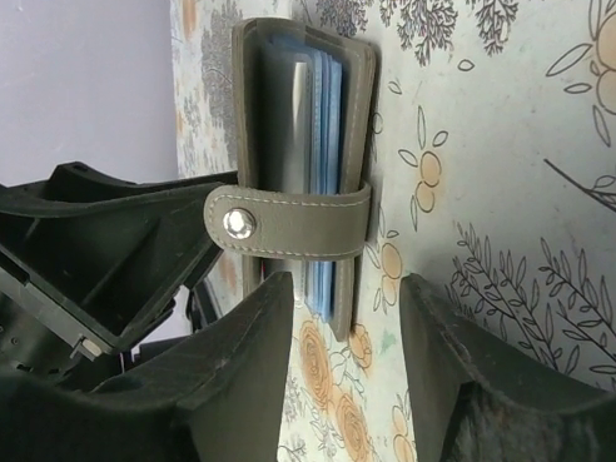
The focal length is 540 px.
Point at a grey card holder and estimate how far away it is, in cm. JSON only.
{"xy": [269, 224], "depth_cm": 15.4}
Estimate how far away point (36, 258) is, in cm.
23.0
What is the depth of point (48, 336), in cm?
25.5
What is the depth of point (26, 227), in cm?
23.2
